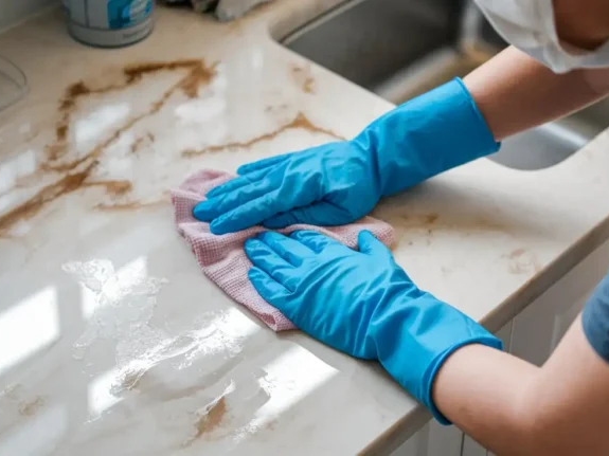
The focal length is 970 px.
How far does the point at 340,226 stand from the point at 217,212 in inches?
5.2

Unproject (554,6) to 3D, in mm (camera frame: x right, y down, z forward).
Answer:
(181, -160, 695)

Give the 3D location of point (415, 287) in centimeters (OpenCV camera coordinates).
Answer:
(11, 6, 92)

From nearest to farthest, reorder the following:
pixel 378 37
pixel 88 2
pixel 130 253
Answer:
pixel 130 253 → pixel 88 2 → pixel 378 37

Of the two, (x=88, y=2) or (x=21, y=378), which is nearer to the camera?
(x=21, y=378)

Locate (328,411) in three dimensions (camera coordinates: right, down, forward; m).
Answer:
(0.02, 0.16, 0.84)

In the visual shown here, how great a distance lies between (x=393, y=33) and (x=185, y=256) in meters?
0.71

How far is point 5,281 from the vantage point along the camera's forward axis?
96 centimetres

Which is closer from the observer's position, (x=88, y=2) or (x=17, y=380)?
(x=17, y=380)

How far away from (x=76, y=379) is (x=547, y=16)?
1.67 feet

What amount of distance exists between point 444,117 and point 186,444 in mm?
471

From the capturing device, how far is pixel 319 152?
3.52 ft

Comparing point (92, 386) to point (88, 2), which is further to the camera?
point (88, 2)

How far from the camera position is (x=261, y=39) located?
4.27 feet

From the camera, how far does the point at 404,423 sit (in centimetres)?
84

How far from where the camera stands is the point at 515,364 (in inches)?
33.0

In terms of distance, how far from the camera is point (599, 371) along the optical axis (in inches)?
28.4

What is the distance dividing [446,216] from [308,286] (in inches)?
7.9

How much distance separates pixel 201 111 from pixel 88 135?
0.14 metres

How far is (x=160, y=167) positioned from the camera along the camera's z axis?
1100mm

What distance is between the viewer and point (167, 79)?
123cm

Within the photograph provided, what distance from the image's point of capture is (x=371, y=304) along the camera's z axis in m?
0.90

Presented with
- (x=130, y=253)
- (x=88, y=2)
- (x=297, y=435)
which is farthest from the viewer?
(x=88, y=2)
